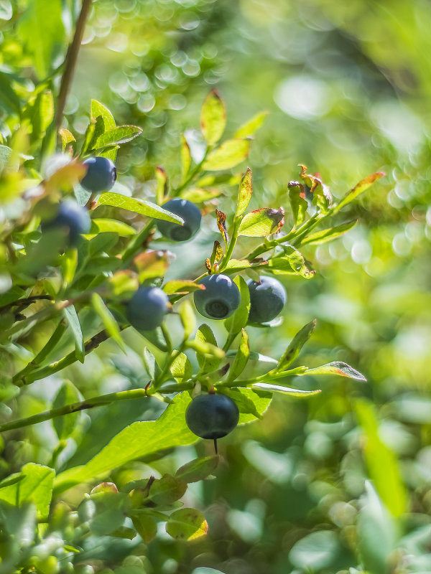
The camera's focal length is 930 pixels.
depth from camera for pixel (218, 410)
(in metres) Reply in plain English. Pixel (218, 410) sits about 0.132 m away.
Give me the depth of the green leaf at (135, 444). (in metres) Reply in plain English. Somewhere near 0.154 m.
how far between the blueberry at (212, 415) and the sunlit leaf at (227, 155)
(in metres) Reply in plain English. About 0.043 m apart.
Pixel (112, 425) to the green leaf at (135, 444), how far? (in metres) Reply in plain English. Close to 0.021 m.
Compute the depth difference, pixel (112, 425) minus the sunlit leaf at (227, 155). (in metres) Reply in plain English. 0.025 m behind.
